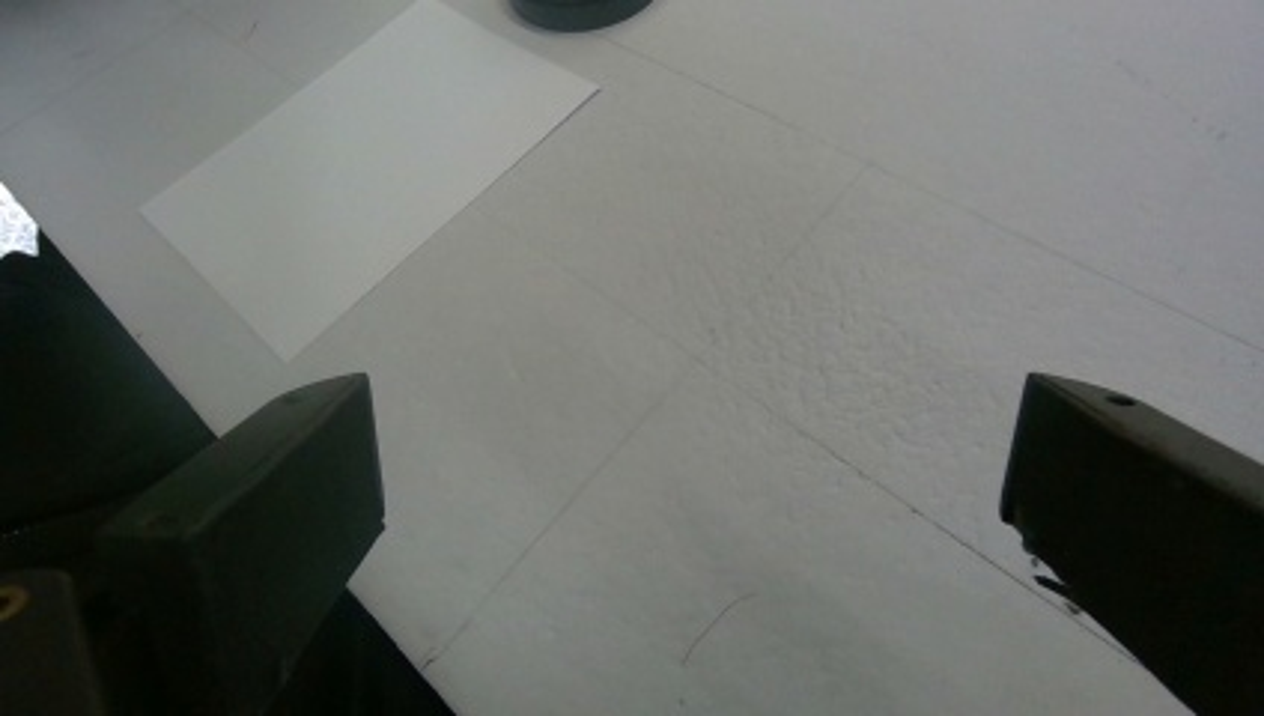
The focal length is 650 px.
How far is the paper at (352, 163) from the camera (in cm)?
25.1
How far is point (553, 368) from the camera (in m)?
0.192
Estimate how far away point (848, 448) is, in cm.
17.0
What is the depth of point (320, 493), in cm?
7.6
